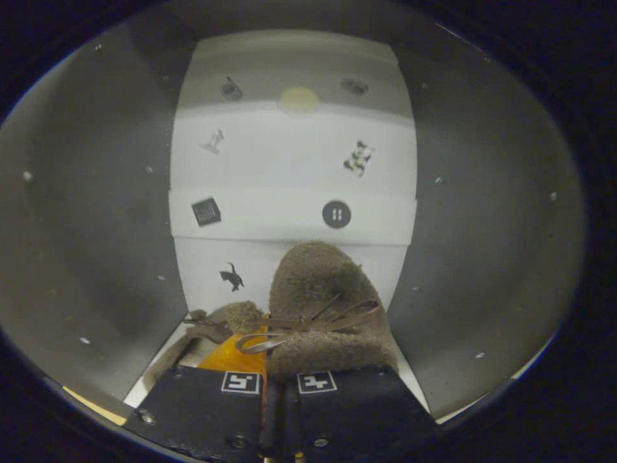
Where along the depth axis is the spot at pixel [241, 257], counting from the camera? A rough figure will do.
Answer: 26 cm
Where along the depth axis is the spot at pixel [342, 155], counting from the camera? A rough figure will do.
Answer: 25 cm
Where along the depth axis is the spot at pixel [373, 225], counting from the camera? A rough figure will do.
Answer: 27 cm
